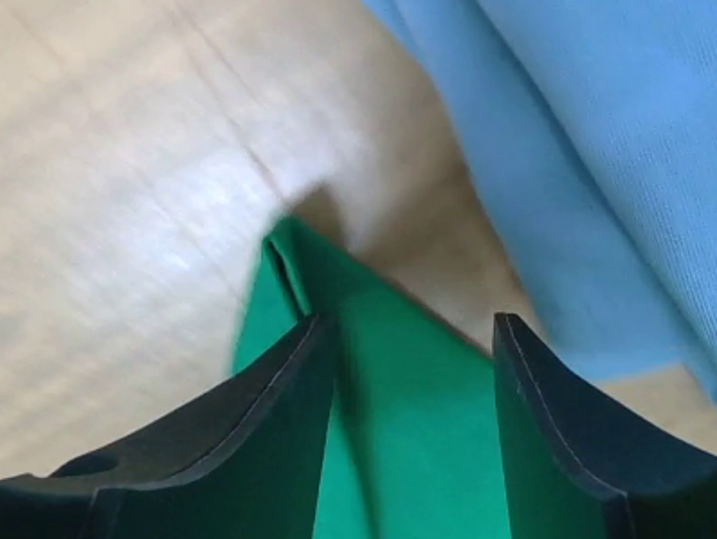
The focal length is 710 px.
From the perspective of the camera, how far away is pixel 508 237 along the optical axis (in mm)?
133

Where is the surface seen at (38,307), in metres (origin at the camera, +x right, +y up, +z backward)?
(-0.077, -0.009, -0.182)

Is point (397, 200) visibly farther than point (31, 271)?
No

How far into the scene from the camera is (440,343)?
165mm

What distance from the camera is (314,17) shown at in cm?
14.5

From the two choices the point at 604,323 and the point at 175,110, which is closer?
the point at 604,323

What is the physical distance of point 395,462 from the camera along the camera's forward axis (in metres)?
0.178

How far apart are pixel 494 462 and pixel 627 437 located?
9.8 cm

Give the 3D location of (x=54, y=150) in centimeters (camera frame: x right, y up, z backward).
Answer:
(-6.8, 2.7, -16.6)

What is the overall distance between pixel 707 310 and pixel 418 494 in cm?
9.3

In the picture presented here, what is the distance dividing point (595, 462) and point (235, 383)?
56mm

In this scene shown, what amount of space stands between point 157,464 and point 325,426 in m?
0.066

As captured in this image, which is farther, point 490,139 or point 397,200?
point 397,200

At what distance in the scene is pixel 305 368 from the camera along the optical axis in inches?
4.80

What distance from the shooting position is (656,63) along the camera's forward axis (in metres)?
0.105

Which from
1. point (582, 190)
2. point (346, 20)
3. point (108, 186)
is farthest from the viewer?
point (108, 186)

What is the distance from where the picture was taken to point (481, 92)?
12.2 cm

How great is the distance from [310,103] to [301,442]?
0.072m

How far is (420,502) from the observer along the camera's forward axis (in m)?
0.182

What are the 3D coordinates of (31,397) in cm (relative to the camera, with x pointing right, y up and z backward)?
(-8.3, -3.3, -19.2)

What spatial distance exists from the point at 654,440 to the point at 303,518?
2.51 inches

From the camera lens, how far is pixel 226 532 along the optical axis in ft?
0.262

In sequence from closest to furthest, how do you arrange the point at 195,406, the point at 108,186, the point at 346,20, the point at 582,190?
the point at 195,406, the point at 582,190, the point at 346,20, the point at 108,186
